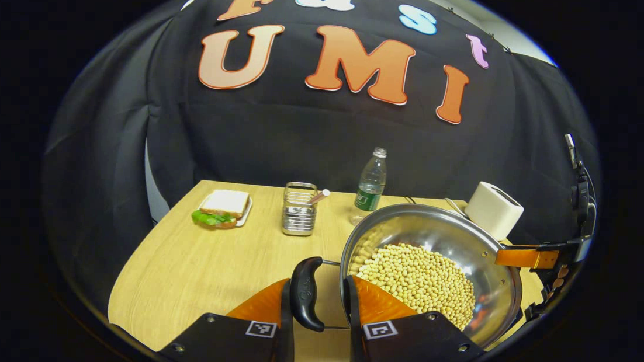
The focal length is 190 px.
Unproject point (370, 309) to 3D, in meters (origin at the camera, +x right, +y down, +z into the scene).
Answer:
(0.028, 0.082, 0.080)

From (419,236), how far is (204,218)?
17.09 inches

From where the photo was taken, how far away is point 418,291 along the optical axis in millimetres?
166

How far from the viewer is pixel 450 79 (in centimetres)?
50.5

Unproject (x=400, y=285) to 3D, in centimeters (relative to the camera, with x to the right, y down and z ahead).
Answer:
(9.5, 14.1, 17.7)

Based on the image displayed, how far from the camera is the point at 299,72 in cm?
52.3

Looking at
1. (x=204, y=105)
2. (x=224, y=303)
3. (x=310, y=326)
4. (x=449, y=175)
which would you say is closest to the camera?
(x=310, y=326)

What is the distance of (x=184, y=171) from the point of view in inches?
25.36

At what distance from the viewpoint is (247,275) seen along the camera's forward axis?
11.12 inches

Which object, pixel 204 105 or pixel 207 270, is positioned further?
pixel 204 105

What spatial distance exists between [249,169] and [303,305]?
0.661 metres

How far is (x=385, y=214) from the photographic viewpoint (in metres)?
0.228

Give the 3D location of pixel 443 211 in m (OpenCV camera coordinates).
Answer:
(0.190, 0.051, 0.245)

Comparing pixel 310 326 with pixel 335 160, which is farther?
pixel 335 160

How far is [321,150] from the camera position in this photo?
67.1cm

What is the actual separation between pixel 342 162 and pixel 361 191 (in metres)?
0.265

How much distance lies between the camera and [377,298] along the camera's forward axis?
93 mm

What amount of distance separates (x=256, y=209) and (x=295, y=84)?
470 mm

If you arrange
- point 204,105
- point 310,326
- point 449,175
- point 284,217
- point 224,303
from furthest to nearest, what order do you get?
point 449,175 → point 204,105 → point 284,217 → point 224,303 → point 310,326

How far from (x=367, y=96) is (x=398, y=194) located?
18.40 inches

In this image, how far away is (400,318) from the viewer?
6.4 cm

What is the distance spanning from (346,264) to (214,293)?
0.841 ft
